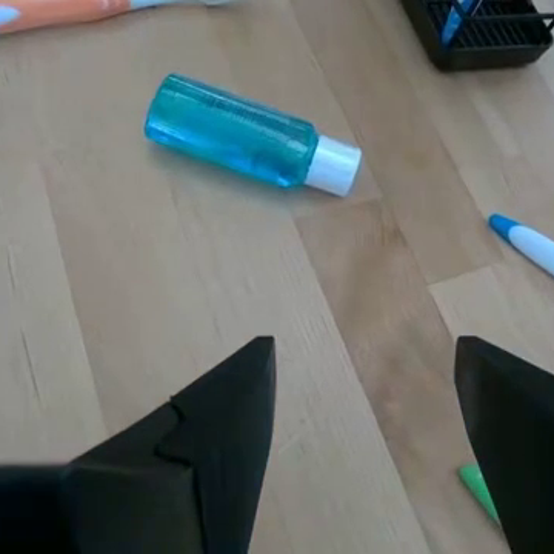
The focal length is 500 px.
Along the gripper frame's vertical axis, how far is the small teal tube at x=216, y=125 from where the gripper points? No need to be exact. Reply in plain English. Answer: The up/down move of the end effector in its own frame that lines it up with the small teal tube at x=216, y=125 is 4 centimetres up.
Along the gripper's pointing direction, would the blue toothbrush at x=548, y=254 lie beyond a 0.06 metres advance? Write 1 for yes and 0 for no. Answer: 1
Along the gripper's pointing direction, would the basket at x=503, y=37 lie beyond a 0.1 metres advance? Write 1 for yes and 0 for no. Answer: 1
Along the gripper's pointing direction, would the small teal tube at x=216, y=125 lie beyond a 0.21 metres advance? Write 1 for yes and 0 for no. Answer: 0
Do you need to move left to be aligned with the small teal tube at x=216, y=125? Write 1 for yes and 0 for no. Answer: 1
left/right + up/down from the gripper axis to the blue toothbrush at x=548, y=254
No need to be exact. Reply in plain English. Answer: The alignment correction needed for the blue toothbrush at x=548, y=254 in the gripper's frame is 10 centimetres to the right and 2 centimetres down.
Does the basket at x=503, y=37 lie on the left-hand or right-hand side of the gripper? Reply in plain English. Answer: To reach the basket at x=503, y=37, the hand has to go right.
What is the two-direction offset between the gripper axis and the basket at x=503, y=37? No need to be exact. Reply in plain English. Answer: To line the gripper up with the basket at x=503, y=37 in its own frame, it should move 9 centimetres to the right and 8 centimetres up.
